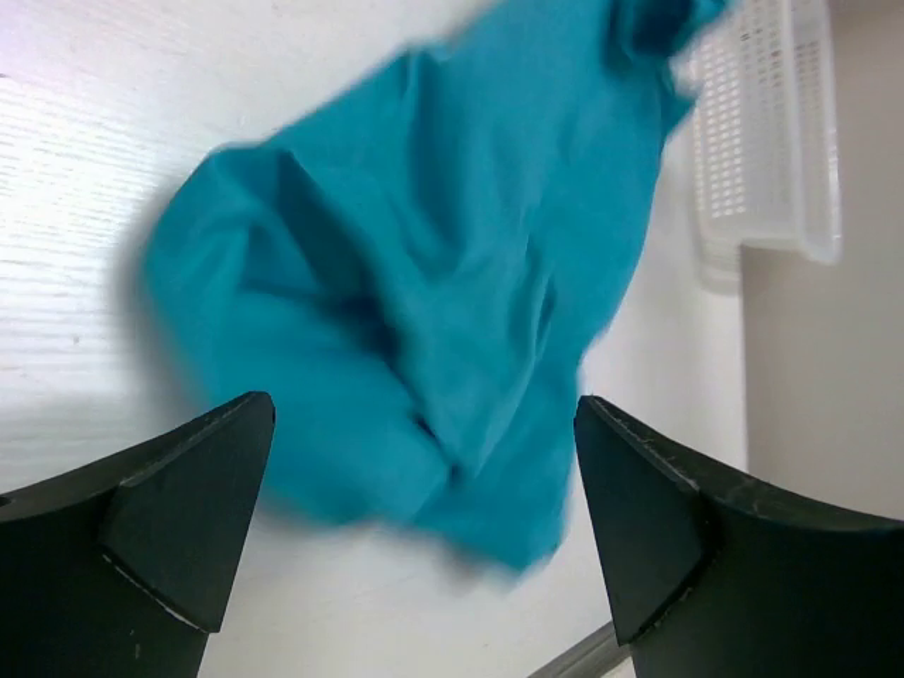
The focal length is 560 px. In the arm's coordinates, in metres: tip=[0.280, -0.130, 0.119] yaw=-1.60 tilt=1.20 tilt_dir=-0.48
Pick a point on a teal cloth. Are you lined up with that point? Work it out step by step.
Teal cloth: pixel (406, 267)
Spot straight below the gripper: (229, 405)
Gap right in the image ≈ 0.072 m
Gap up in the image ≈ 0.066 m
Image right, in the arm's axes = (cos(yaw), sin(yaw)) = (cos(-1.60), sin(-1.60)) = (-0.029, -1.000)
Image up, in the arm's axes = (-sin(yaw), cos(yaw)) = (1.000, -0.029)
Move = gap right · image right + gap up · image up = 0.072 · (-0.029, -1.000) + 0.066 · (1.000, -0.029) = (0.064, -0.074) m
Goal = tip + move = (0.280, -0.130) + (0.064, -0.074) = (0.344, -0.204) m
Length of the move = √(0.064² + (-0.074)²) = 0.098 m
Lined up (within 0.02 m)? 0.098 ≥ 0.02, so no
